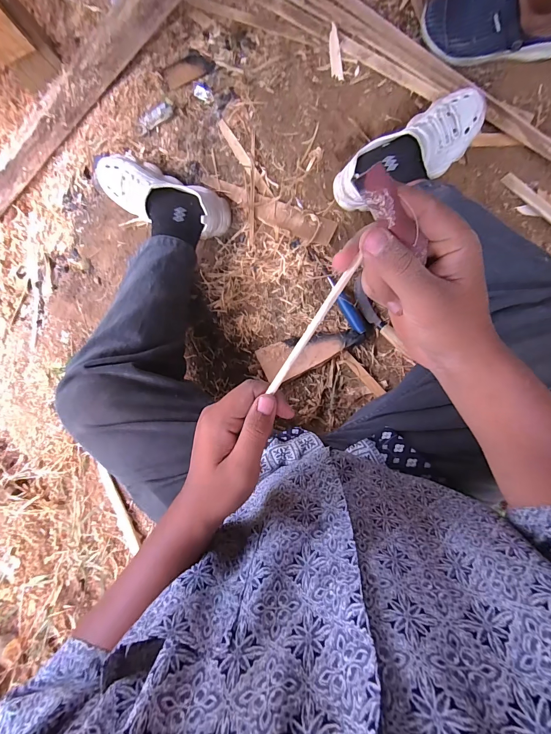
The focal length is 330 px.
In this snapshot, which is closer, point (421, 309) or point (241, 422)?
point (421, 309)

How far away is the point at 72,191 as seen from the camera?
876mm

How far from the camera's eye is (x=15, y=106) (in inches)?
35.48

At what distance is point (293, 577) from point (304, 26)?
3.399ft

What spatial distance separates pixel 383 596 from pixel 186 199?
705 mm

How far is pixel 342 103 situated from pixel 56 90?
751 millimetres

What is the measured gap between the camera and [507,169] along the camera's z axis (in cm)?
65.3

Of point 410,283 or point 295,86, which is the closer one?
point 410,283

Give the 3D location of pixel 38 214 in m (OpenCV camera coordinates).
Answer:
(-0.708, -0.456, 0.977)

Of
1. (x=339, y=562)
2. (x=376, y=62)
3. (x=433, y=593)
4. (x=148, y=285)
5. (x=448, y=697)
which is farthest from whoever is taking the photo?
(x=376, y=62)

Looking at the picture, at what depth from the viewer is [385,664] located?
191mm

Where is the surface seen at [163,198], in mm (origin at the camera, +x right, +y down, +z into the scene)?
(-223, -336, 652)

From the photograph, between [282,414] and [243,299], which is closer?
[282,414]

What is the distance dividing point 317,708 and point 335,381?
51.5 cm

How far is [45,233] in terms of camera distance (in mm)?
977

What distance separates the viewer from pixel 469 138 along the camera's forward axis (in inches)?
24.40

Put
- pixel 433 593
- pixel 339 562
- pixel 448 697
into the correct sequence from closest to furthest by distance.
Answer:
1. pixel 448 697
2. pixel 433 593
3. pixel 339 562

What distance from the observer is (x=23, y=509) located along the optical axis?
810 millimetres

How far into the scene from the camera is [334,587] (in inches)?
9.56

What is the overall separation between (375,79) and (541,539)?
868 mm

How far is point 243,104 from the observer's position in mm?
740

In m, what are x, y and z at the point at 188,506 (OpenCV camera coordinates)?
(-0.075, 0.120, 0.282)

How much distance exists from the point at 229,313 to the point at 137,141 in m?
0.492
